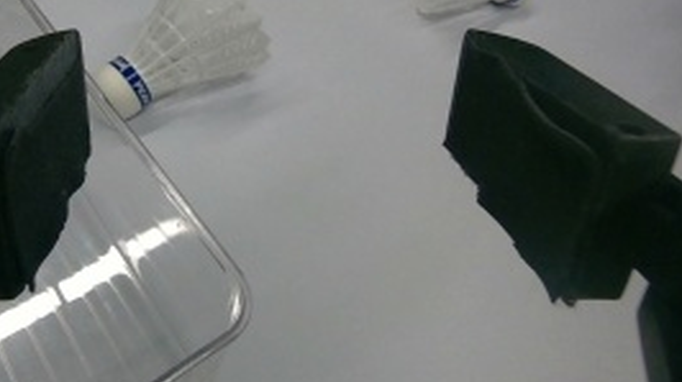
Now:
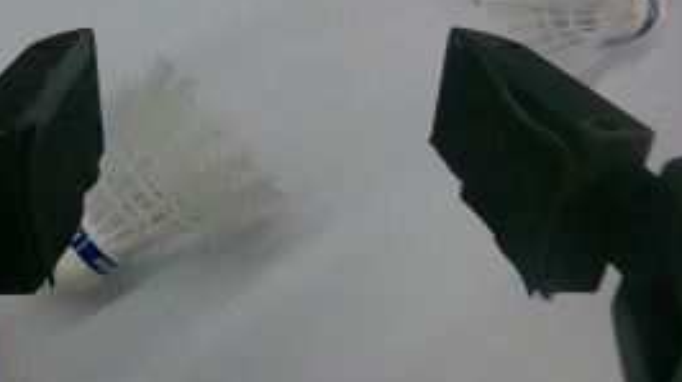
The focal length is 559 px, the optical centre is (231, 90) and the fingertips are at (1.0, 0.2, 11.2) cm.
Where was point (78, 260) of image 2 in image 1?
[125, 82]
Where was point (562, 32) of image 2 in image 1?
[466, 0]
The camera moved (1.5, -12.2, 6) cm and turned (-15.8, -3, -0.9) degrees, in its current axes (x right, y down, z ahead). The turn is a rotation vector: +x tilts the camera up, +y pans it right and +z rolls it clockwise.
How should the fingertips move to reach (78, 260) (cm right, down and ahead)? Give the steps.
In image 1: (125, 82)
Lens distortion: small
With the camera's turn undone = (125, 82) rotated by (15.8, 3, 0.9) degrees = (153, -78)
Parallax in y = -78 - 260 = -338 px
Pixels from centre = -78 - 90 = -168 px
Depth = (focal length * move down - pixels from centre * move ahead) / parallax = (559 * (-12.2) - (-168) * 6) / (-338) = (-6819.8 - (-1008)) / (-338) = -5811.8 / (-338) = 17.2 cm
Right of the camera = (x - centre x) * depth / focal length = (78 - 231) * 17.2 / 559 = -4.7 cm
Down from the camera = (y - centre y) * depth / focal length = (260 - 90) * 17.2 / 559 = 5.2 cm
Offset = (right, down, depth) - fingertips = (-4.7, 5.2, 17.2) - (1.0, 0.2, 11.2) = (-5.7, 5.0, 6.0) cm
Between the fingers? no
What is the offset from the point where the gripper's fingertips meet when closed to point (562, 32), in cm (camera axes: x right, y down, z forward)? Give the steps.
In image 1: (466, 0)
Lens distortion: small
With the camera's turn undone = (466, 0) rotated by (15.8, 3, 0.9) degrees = (527, -170)
Parallax in y = -170 - 32 = -202 px
Pixels from centre = -170 - 90 = -260 px
Depth = (focal length * move down - pixels from centre * move ahead) / parallax = (559 * (-12.2) - (-260) * 6) / (-202) = (-6819.8 - (-1560)) / (-202) = -5259.8 / (-202) = 26.0 cm
Right of the camera: about 15.6 cm
Down from the camera: about -2.7 cm
Offset = (right, down, depth) - fingertips = (15.6, -2.7, 26.0) - (1.0, 0.2, 11.2) = (14.6, -2.9, 14.8) cm
Between the fingers? no
